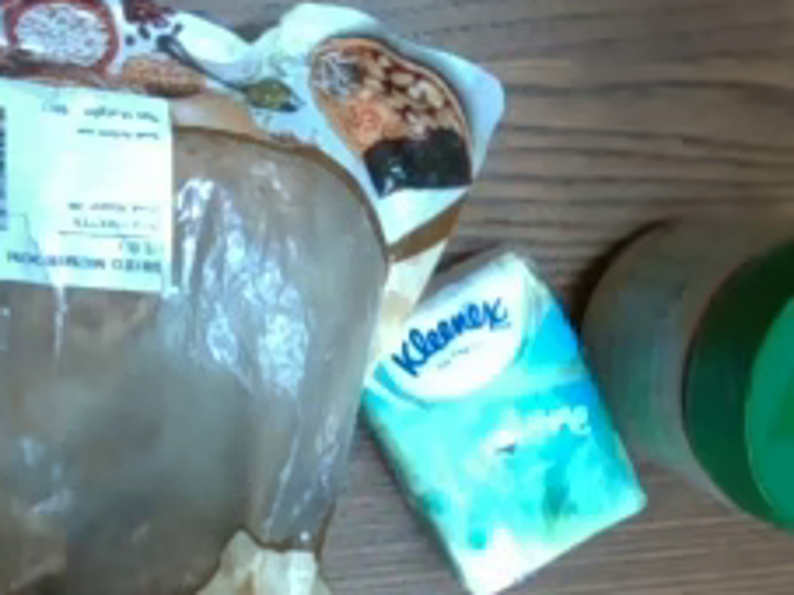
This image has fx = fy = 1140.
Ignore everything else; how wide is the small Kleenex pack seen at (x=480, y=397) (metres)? approx. 0.052 m
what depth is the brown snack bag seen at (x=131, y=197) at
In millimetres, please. approx. 221 mm
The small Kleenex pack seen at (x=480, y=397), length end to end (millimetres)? approx. 73 mm
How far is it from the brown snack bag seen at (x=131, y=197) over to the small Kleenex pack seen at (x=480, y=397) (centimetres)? approx. 9.8 cm
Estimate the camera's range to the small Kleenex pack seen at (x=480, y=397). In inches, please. approx. 10.8 in
